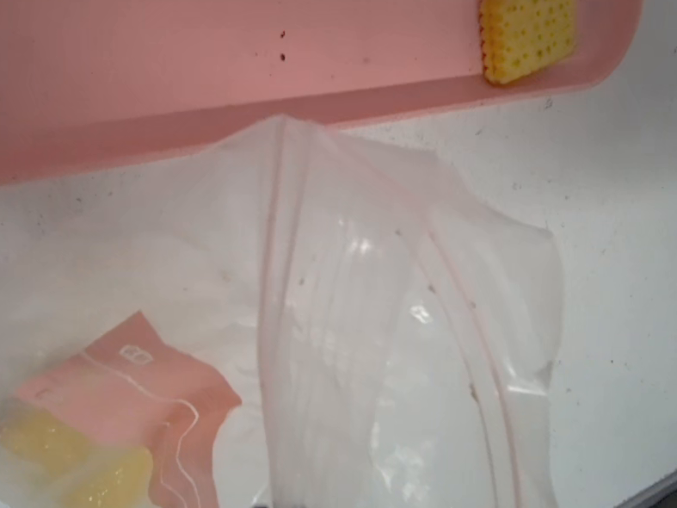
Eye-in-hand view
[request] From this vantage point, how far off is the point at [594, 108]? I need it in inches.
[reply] 11.7 inches
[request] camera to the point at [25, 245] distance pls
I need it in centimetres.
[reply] 15.8 centimetres
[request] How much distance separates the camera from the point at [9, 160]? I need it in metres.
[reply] 0.147 metres
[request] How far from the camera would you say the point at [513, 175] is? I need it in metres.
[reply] 0.276 metres
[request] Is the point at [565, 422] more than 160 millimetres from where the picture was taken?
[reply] yes
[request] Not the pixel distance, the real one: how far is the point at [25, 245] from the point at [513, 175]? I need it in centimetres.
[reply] 20.9 centimetres
